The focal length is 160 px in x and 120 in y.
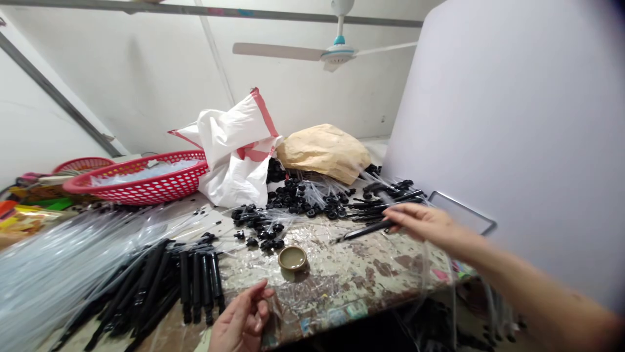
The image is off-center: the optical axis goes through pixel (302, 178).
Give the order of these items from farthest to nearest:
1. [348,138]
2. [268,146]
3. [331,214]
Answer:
[348,138]
[268,146]
[331,214]

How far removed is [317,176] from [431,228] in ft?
1.512

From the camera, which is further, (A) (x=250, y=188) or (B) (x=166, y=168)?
(B) (x=166, y=168)

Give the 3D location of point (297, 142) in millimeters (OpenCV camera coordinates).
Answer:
(-24, -207, 680)

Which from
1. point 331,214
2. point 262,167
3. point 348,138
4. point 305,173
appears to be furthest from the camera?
point 348,138

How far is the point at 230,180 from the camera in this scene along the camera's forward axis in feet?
1.574

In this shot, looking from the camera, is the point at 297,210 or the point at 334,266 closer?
the point at 334,266

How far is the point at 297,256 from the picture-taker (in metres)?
0.335

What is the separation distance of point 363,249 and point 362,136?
1.396 metres

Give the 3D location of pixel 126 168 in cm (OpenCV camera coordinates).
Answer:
(-76.2, -5.3, 66.6)

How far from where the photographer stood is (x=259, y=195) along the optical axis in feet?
1.591

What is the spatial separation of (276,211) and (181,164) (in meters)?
0.576

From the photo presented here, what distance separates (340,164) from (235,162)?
0.360 metres

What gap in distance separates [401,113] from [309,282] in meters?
0.660

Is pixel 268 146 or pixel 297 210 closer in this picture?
pixel 297 210

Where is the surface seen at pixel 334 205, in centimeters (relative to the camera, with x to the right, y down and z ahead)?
(9.8, 11.6, 49.7)

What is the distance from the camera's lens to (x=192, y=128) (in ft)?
1.826

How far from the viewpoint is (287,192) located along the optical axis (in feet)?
1.772

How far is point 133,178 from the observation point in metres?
0.554

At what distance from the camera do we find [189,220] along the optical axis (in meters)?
0.486

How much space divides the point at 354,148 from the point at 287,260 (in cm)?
59.3

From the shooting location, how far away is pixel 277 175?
1.956 feet

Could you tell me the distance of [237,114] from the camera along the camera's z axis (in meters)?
0.506
